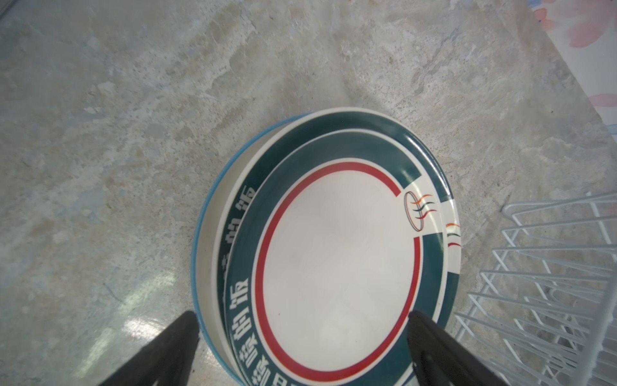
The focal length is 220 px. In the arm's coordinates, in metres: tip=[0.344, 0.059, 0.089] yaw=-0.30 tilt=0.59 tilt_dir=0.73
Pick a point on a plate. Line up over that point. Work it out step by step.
Plate: at (345, 253)
Going straight down, the gripper lands at: (276, 283)
Gap right in the image ≈ 0.058 m
Gap up in the image ≈ 0.012 m
Image right, in the arm's axes = (cos(yaw), sin(yaw)) = (cos(-0.30), sin(-0.30)) = (0.955, -0.296)
Image up, in the arm's axes = (-sin(yaw), cos(yaw)) = (0.296, 0.955)
Move = gap right × image right + gap up × image up = 0.058 × (0.955, -0.296) + 0.012 × (0.296, 0.955) = (0.059, -0.006) m
Goal = tip + move = (0.344, 0.059) + (0.059, -0.006) = (0.403, 0.053) m
Distance to move = √(0.059² + (-0.006)²) = 0.059 m
Lined up to begin with (within 0.02 m)? 0.059 ≥ 0.02, so no
